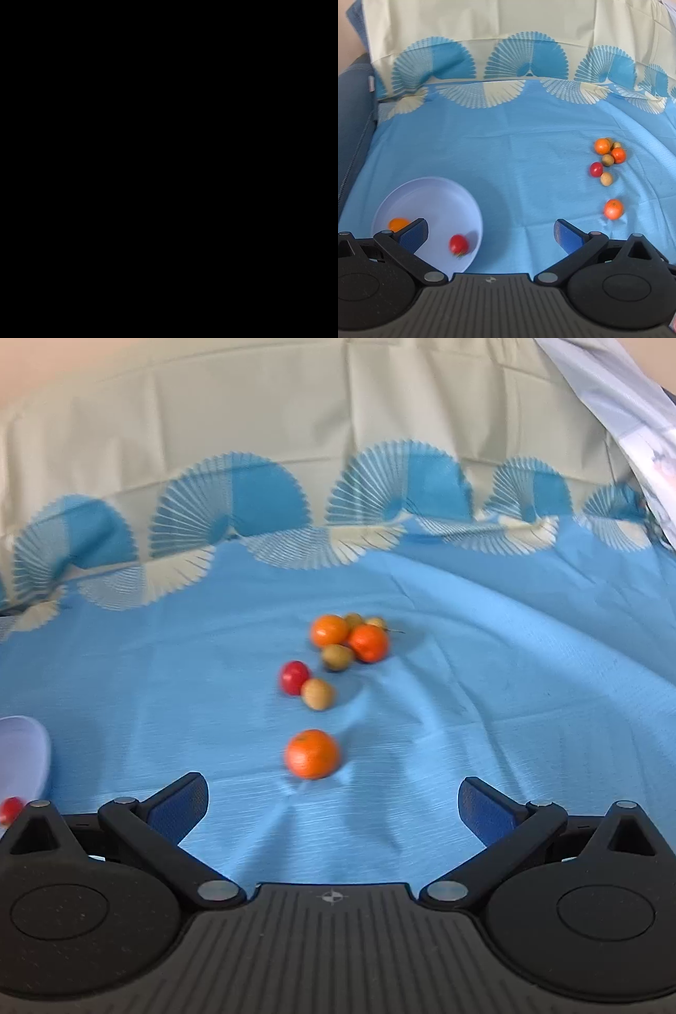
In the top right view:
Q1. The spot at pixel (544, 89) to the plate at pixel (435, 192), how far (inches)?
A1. 16.4 inches

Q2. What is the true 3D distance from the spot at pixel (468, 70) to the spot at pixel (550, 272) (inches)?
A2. 22.5 inches

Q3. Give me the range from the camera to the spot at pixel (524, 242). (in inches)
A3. 11.6 inches

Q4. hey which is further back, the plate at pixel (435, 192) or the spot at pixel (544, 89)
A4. The spot at pixel (544, 89)

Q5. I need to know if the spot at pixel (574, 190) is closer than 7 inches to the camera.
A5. No

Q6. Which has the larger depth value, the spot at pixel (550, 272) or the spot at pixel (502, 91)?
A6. The spot at pixel (502, 91)

